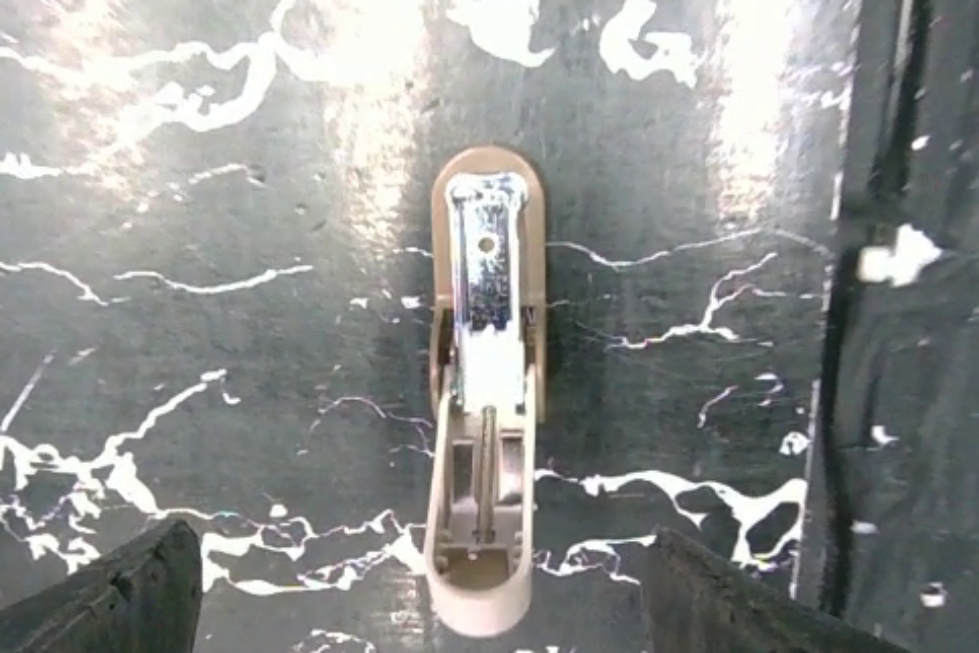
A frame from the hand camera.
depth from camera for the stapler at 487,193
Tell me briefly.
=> Somewhere near 20.8 centimeters.
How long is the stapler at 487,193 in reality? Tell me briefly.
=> Roughly 11.6 centimeters.
